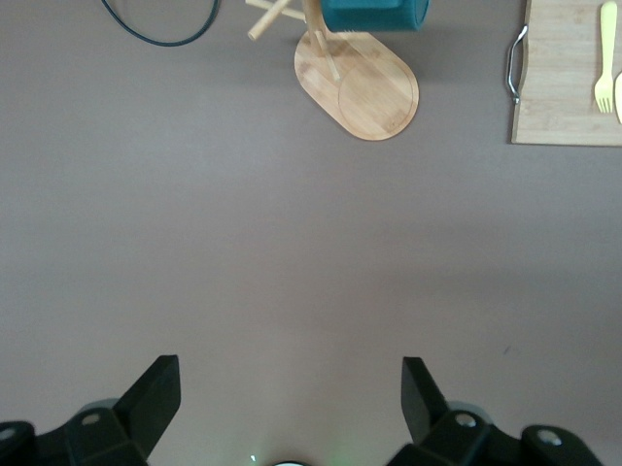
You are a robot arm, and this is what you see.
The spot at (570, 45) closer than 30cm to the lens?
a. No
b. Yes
a.

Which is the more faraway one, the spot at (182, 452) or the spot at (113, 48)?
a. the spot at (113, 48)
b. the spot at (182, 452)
b.

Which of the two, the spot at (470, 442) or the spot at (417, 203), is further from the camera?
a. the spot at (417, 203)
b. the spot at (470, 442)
a.

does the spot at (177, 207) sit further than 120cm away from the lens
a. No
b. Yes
a.

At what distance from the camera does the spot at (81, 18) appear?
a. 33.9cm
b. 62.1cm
b.

